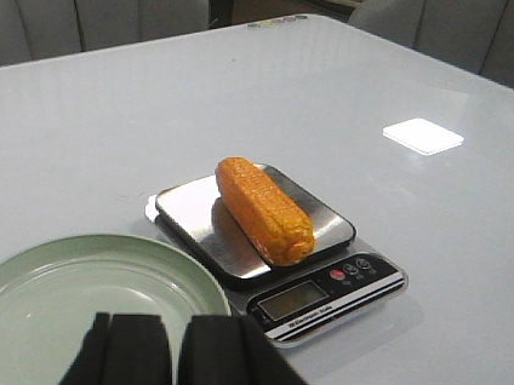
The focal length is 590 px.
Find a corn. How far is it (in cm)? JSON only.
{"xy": [279, 229], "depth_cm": 44.8}
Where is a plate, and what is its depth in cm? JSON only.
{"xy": [21, 326], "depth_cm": 44.3}
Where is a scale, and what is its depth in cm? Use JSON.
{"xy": [301, 299], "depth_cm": 45.8}
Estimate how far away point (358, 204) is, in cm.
61.1
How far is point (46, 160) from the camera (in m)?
0.663
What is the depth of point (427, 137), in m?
0.738
